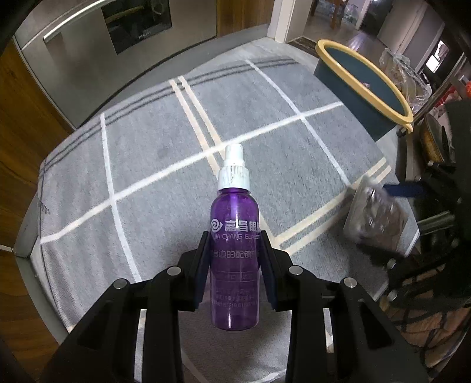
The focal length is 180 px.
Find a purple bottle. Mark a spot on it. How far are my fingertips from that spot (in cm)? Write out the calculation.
Where the fingertips would meet: at (232, 240), depth: about 13.1 cm
Purple bottle: at (234, 210), depth: about 10.4 cm
Forward = object depth - fingertip depth = 10.4 - 13.1 = -2.7 cm
Right of the fingertips: about 0.1 cm
Down from the fingertips: about -2.5 cm
Distance = sqrt(forward^2 + right^2 + down^2) = sqrt((-2.7)^2 + 0.1^2 + (-2.5)^2) = 3.7 cm
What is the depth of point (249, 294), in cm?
9.3
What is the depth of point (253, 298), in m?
0.094
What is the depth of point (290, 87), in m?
0.228
